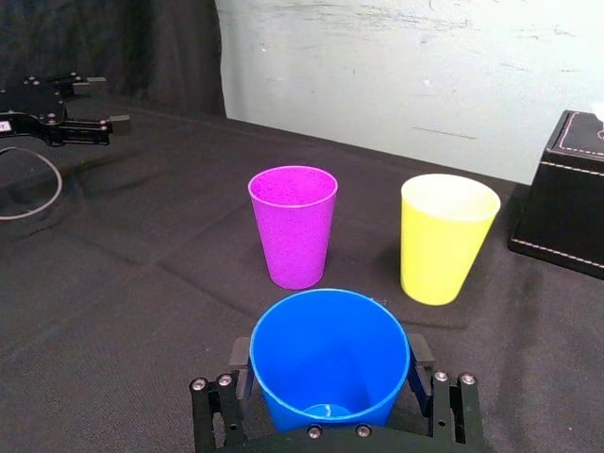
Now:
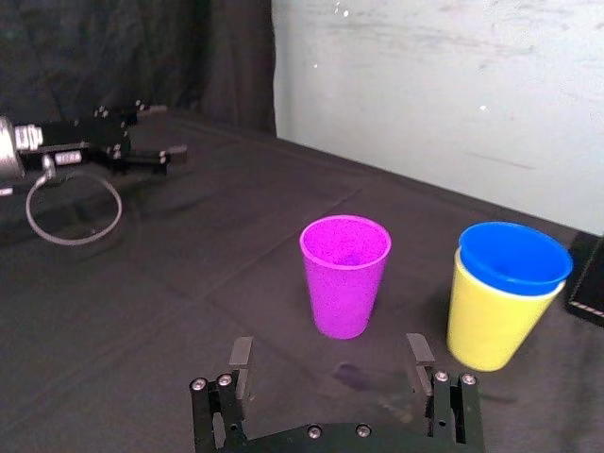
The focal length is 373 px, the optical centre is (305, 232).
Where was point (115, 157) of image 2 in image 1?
[49, 125]
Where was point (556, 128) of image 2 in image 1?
[494, 98]
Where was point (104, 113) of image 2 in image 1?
[35, 82]
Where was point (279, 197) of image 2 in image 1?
[231, 170]
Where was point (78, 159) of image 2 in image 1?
[7, 129]
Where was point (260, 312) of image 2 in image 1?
[215, 272]
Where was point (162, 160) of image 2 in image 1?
[103, 128]
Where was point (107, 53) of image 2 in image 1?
[37, 35]
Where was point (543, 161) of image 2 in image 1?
[484, 131]
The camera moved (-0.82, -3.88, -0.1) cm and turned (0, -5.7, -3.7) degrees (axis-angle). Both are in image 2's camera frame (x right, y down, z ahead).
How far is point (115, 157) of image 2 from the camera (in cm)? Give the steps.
In image 1: (49, 125)
Lens distortion: small
Corrected for the turn = (49, 125) rotated by (0, 5.7, 3.7) degrees = (107, 117)
Shift in y = 117 - 157 = -40 px
Pixels from centre = 117 - 232 = -115 px
Depth = (focal length × move down - pixels from centre × move ahead) / shift = (373 × (-3.88) - (-115) × (-0.1)) / (-40) = (-1447.24 - 11.5) / (-40) = -1458.74 / (-40) = 36.5 cm
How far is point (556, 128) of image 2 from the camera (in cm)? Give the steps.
In image 1: (494, 98)
Lens distortion: small
Corrected for the turn = (494, 98) rotated by (0, 5.7, 3.7) degrees = (552, 104)
Shift in y = 104 - 128 = -24 px
Pixels from centre = 104 - 232 = -128 px
Depth = (focal length × move down - pixels from centre × move ahead) / shift = (373 × (-3.88) - (-128) × (-0.1)) / (-24) = (-1447.24 - 12.8) / (-24) = -1460.04 / (-24) = 60.8 cm
